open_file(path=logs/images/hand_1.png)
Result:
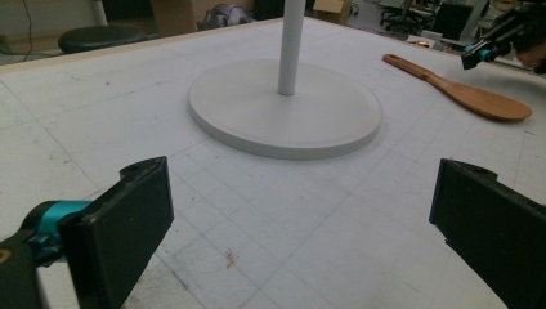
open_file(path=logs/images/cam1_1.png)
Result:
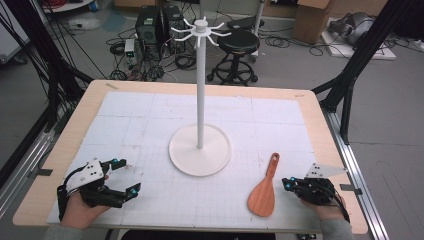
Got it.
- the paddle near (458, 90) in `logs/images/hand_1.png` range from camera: 38.1 cm
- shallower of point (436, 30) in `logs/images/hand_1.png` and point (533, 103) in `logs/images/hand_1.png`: point (533, 103) in `logs/images/hand_1.png`
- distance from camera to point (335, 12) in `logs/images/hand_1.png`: 221.1 cm
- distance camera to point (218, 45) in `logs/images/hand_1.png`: 46.9 cm
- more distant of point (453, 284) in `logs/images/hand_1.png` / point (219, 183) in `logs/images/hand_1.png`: point (219, 183) in `logs/images/hand_1.png`
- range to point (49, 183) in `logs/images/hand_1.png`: 19.0 cm
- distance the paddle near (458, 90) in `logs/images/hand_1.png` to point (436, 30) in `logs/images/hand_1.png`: 299.1 cm
